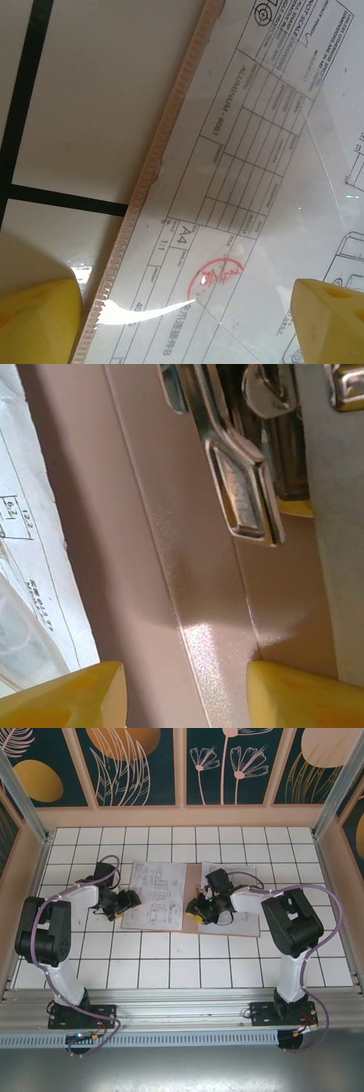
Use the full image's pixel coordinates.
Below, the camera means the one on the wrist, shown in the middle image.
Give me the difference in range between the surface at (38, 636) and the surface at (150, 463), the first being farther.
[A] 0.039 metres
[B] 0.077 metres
[B]
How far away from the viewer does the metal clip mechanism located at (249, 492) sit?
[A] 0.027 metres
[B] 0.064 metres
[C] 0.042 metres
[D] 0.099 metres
[B]
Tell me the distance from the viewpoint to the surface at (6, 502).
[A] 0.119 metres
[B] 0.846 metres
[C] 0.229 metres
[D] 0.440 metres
[A]
